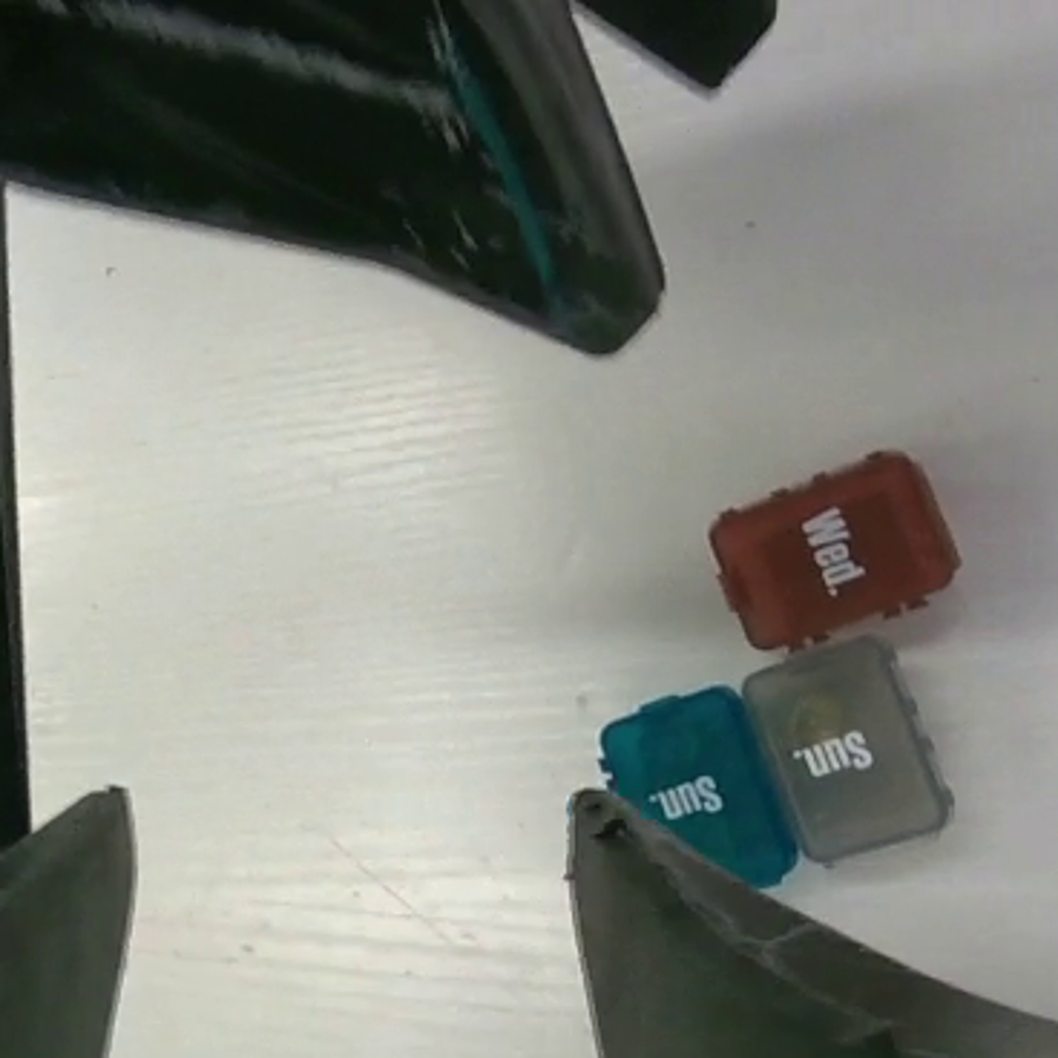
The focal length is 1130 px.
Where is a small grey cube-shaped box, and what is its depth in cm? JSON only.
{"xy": [861, 783], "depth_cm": 20.7}
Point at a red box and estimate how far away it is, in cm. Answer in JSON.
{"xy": [840, 550], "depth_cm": 20.7}
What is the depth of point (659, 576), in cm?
24.2
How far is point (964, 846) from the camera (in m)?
0.220
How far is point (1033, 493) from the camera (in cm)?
21.6
